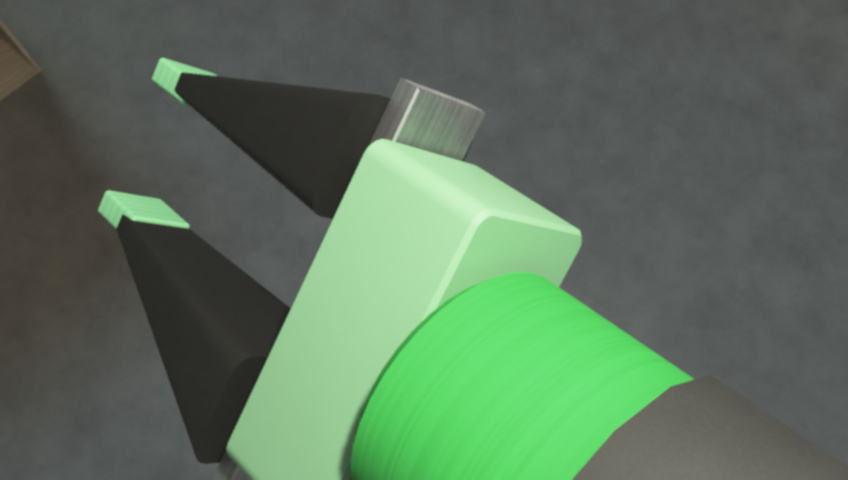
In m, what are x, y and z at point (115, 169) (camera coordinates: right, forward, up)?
(-0.441, 1.406, 0.101)

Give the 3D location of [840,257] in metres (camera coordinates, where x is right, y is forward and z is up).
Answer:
(0.578, 1.366, -0.024)

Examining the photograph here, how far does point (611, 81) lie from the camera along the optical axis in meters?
1.45

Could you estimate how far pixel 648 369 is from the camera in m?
0.16

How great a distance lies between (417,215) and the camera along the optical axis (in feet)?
0.59

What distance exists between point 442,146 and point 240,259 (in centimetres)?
118.7

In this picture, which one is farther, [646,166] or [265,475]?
[646,166]

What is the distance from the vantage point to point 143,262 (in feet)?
0.80

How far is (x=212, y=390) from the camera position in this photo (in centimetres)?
21.1

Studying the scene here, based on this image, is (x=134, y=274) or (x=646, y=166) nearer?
(x=134, y=274)

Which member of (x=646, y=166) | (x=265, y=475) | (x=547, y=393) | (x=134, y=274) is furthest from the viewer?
(x=646, y=166)

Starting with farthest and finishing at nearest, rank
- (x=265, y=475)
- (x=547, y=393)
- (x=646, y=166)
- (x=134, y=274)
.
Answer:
1. (x=646, y=166)
2. (x=134, y=274)
3. (x=265, y=475)
4. (x=547, y=393)

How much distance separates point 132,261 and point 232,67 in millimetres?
1252

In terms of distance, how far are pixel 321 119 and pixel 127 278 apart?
1.22 metres

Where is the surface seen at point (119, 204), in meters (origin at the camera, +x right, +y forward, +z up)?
(-0.080, 0.257, 0.009)

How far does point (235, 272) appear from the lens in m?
0.25

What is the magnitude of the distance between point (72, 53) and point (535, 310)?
1427 mm

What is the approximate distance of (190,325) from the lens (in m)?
0.22

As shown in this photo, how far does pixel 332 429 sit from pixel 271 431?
17 mm

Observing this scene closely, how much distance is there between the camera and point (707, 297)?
134.9cm

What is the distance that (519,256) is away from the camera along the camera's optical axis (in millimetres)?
188

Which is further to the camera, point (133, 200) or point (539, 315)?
point (133, 200)

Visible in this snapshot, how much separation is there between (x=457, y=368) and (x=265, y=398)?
5.3 cm
